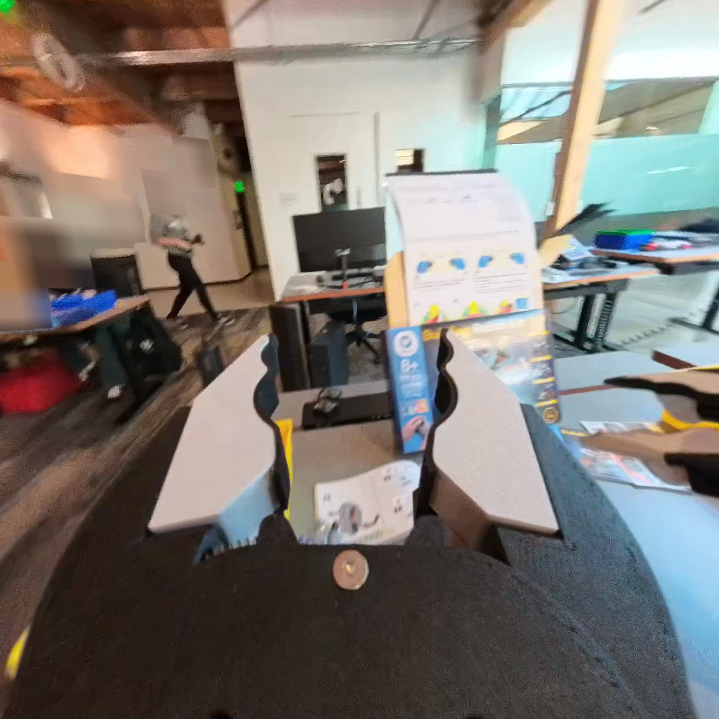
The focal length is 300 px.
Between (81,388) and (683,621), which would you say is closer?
(683,621)

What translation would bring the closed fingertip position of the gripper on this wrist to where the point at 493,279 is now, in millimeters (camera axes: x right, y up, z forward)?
(278, 153, 474)

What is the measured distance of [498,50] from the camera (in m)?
3.479

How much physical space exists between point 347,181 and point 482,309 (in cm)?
430.2

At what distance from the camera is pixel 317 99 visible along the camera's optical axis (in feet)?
12.367

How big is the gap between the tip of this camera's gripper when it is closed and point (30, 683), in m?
0.134

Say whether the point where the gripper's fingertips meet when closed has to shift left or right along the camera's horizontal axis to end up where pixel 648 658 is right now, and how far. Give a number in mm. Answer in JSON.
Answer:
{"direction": "right", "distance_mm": 43}

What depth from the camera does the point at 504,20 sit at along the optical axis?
3.306 m

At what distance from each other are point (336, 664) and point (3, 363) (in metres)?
3.396

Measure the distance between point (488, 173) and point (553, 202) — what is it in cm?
285.7

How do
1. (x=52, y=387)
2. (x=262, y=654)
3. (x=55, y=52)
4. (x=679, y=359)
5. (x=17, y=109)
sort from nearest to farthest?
(x=262, y=654)
(x=679, y=359)
(x=52, y=387)
(x=55, y=52)
(x=17, y=109)

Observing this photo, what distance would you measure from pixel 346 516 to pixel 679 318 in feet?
13.450

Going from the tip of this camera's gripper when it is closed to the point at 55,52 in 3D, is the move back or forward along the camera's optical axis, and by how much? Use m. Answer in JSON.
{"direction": "forward", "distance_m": 2.781}

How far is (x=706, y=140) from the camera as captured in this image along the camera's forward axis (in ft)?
12.835

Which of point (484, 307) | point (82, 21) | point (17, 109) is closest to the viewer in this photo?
point (484, 307)

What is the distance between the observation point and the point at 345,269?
175.2cm

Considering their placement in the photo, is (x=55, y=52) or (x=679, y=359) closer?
(x=679, y=359)

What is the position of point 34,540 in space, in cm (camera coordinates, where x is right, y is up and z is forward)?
(-137.3, -76.7, 127.5)

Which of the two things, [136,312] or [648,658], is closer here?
[648,658]

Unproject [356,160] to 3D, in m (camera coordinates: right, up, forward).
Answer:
(-0.043, 2.700, 4.100)

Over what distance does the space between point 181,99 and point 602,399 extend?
692.9 centimetres

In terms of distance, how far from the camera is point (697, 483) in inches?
9.80

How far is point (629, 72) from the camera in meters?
3.490

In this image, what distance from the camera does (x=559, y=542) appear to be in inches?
2.26

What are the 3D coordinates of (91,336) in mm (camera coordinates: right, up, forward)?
(-1820, 156, 2046)

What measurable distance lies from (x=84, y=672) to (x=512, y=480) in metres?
0.078

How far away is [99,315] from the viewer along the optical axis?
71.26 inches
